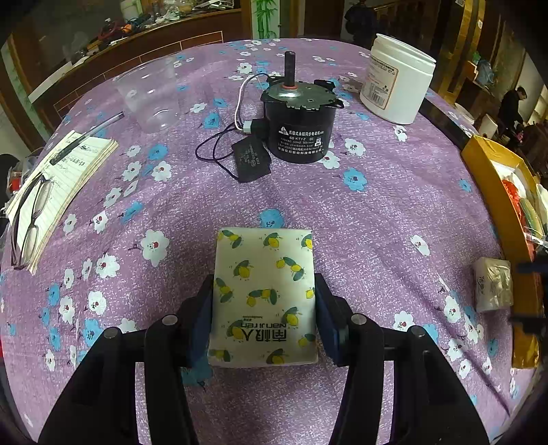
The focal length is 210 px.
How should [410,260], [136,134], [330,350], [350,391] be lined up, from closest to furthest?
[350,391] → [330,350] → [410,260] → [136,134]

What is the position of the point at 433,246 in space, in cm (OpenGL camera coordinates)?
(13.9, -1.7, -13.1)

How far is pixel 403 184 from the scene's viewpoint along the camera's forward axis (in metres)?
0.160

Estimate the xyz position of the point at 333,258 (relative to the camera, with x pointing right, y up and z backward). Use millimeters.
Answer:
(46, -21, -130)

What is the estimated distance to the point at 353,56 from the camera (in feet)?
1.164

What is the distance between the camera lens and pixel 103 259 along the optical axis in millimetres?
128

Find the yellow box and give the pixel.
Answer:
(493, 178)

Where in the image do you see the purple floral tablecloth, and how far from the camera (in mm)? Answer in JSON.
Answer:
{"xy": [377, 212], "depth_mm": 147}

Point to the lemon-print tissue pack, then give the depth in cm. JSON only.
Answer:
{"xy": [264, 294], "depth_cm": 9.8}

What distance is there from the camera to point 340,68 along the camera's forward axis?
0.302 m

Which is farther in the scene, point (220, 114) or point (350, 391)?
point (220, 114)

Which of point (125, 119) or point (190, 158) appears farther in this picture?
point (125, 119)

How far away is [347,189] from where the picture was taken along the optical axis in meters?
0.157

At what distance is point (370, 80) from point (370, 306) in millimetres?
254

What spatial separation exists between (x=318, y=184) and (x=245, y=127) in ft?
0.260

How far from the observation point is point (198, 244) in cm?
13.7

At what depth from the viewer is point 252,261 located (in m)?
0.106

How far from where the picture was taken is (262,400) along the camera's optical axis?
0.295 ft

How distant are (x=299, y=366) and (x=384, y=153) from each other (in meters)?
0.197

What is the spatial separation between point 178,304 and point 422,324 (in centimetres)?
16.5
